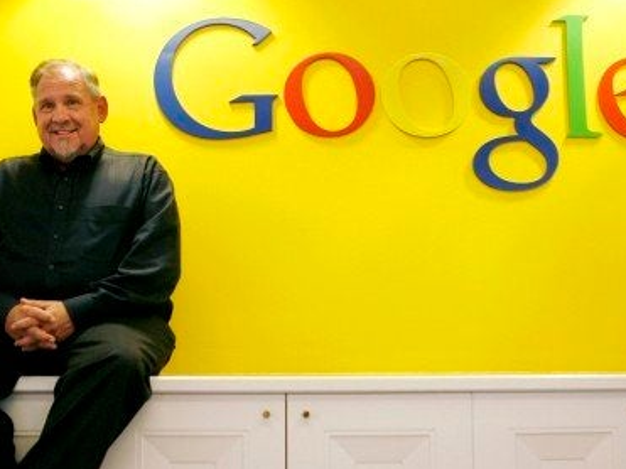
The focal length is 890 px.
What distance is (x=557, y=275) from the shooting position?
321cm

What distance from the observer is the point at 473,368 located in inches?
125

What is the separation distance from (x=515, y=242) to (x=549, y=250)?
0.13 m

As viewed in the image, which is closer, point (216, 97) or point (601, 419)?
point (601, 419)

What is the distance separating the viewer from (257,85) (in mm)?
3262

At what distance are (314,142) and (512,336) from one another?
3.26 ft

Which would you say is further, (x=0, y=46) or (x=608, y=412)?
(x=0, y=46)

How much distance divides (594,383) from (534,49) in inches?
55.4

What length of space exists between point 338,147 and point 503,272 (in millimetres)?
747

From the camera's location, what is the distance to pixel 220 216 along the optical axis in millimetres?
3219

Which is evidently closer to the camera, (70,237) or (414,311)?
(70,237)

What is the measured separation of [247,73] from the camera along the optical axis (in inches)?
129

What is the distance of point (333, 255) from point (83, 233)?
946mm

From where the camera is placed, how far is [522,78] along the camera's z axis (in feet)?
10.7

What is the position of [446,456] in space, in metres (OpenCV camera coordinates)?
(0.36, 0.59, 2.38)

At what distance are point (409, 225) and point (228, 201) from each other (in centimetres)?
66

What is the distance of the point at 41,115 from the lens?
2.74 m

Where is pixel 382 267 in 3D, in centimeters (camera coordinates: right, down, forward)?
(25, 12, 321)

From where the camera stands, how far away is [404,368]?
10.4 ft

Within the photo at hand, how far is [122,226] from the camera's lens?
8.74 feet

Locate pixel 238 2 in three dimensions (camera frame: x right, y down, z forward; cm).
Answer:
(-27, -86, 330)
